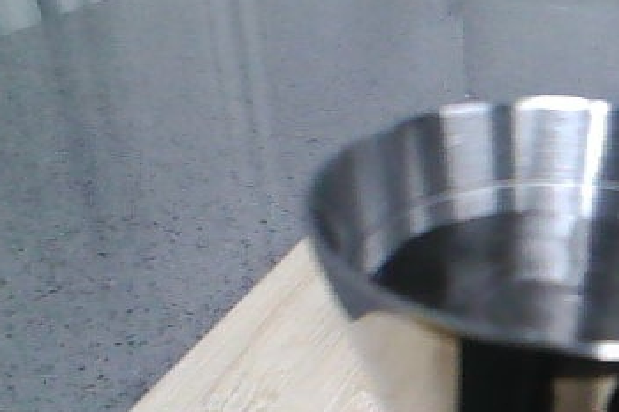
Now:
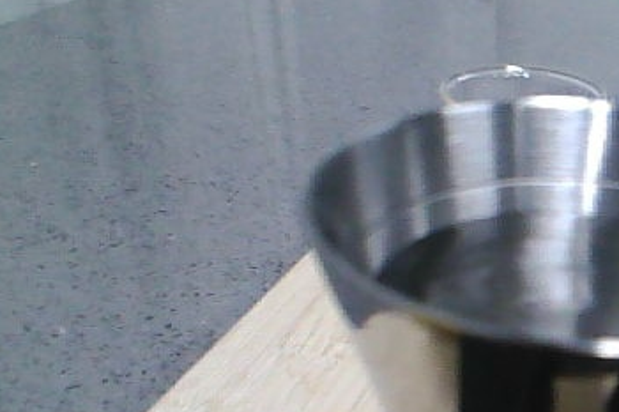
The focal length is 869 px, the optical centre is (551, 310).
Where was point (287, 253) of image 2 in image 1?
[224, 298]
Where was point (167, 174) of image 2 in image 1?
[111, 213]
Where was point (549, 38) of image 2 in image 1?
[506, 63]
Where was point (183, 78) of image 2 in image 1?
[135, 110]
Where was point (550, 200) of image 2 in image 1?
moved
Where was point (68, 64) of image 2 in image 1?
[20, 96]
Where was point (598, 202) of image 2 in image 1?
moved
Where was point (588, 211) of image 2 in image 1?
moved
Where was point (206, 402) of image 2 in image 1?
out of view
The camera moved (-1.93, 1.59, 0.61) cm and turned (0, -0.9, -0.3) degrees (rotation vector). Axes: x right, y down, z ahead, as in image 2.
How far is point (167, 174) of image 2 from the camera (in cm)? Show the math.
Match in image 1: (111, 213)
Lens distortion: small
Without the rotation = (111, 213) rotated by (0, 0.9, 0.3) degrees = (129, 212)
Disparity in x = 129 - 167 = -38 px
Pixels from centre = 129 - 551 = -422 px
Depth = (focal length * move right - pixels from centre * move ahead) / disparity = (869 * (-1.93) - (-422) * 0.61) / (-38) = (-1677.17 - (-257.42)) / (-38) = -1419.75 / (-38) = 37.4 cm
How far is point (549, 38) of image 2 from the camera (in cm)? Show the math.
Match in image 1: (506, 63)
Lens distortion: small
Without the rotation = (506, 63) rotated by (0, 0.9, 0.3) degrees = (521, 63)
Disparity in x = 521 - 549 = -28 px
Pixels from centre = 521 - 551 = -30 px
Depth = (focal length * move right - pixels from centre * move ahead) / disparity = (869 * (-1.93) - (-30) * 0.61) / (-28) = (-1677.17 - (-18.3)) / (-28) = -1658.87 / (-28) = 59.2 cm
